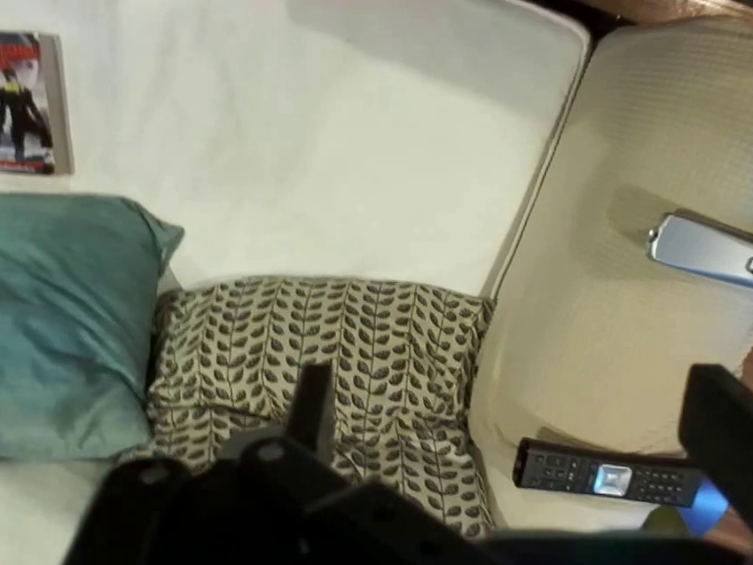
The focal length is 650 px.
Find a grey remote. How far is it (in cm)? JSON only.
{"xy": [730, 255], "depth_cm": 58.4}
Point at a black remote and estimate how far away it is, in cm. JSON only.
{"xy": [608, 474], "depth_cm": 65.1}
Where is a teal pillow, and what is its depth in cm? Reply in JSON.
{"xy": [4, 328], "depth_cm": 72.7}
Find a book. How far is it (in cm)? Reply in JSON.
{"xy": [12, 102], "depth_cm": 82.1}
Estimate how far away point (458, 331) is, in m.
0.820
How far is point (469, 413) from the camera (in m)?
0.796
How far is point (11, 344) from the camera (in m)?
0.723
